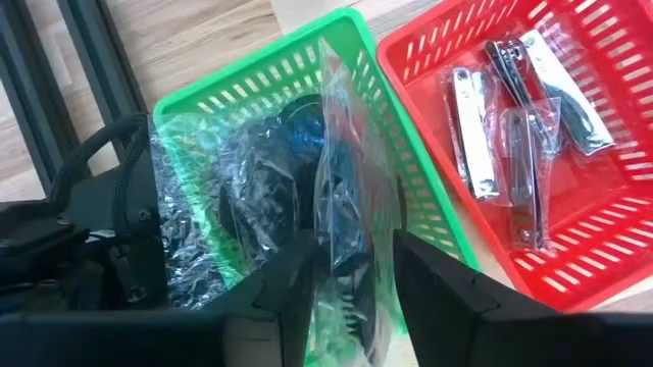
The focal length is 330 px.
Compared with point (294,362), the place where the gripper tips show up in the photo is higher.
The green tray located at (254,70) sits 10 centimeters from the gripper's fingertips.
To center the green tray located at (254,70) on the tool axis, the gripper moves 5 centimeters to the left and 5 centimeters up.
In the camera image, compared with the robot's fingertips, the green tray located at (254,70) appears higher.
